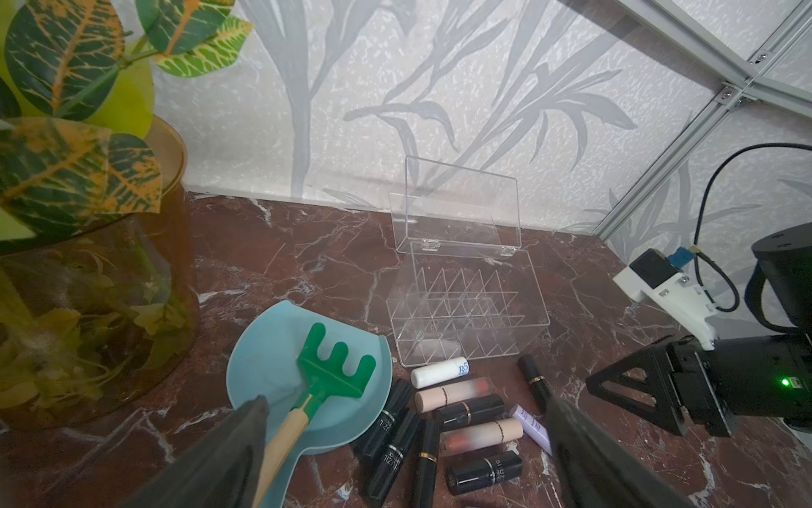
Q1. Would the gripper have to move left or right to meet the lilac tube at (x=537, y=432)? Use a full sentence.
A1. The lilac tube at (x=537, y=432) is positioned to the gripper's right.

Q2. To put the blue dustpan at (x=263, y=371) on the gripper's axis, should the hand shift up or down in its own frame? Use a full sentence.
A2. In the gripper's own frame, the vertical direction toward the blue dustpan at (x=263, y=371) is down.

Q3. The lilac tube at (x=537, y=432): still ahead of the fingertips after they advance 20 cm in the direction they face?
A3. Nope.

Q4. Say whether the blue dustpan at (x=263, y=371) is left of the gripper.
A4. Yep.

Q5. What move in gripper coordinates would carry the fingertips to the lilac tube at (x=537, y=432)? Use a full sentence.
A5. The hand-frame displacement from the fingertips to the lilac tube at (x=537, y=432) is 143 mm to the right, 212 mm down and 128 mm forward.

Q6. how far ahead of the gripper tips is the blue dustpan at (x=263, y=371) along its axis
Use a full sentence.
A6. Along the gripper's pointing direction, the blue dustpan at (x=263, y=371) lies ahead of the fingertips by 128 mm.

